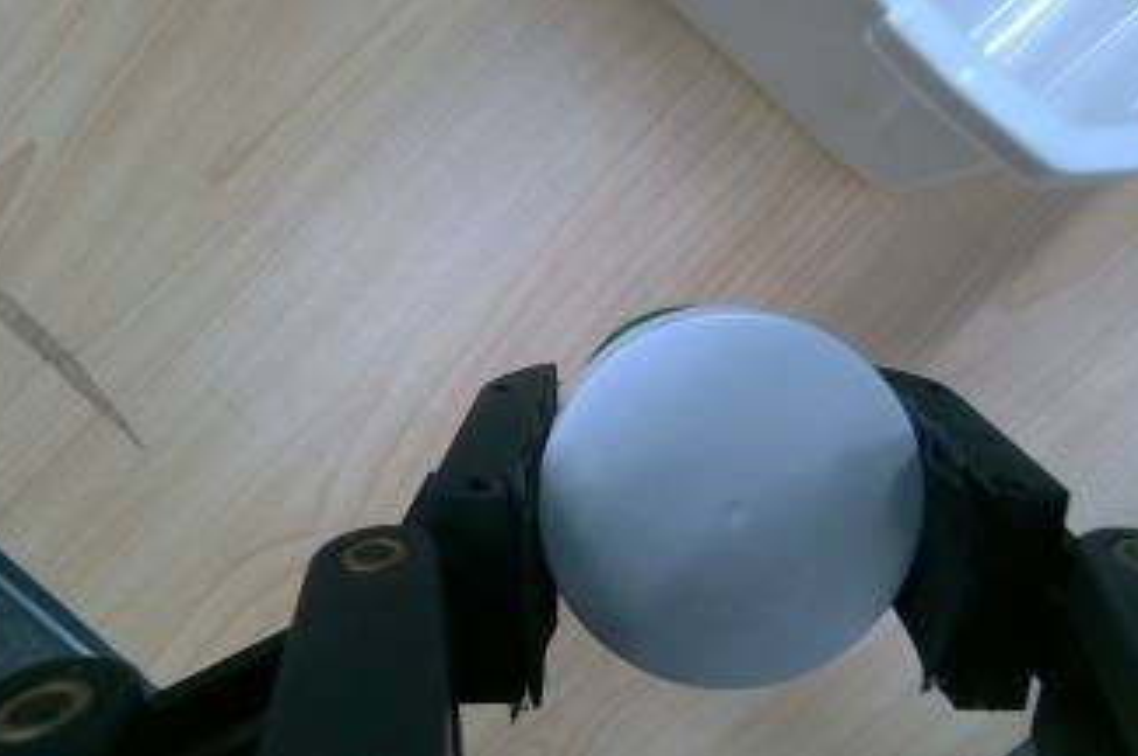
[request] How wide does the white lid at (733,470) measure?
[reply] 4.4 cm
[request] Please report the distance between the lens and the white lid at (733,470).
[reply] 8.7 cm
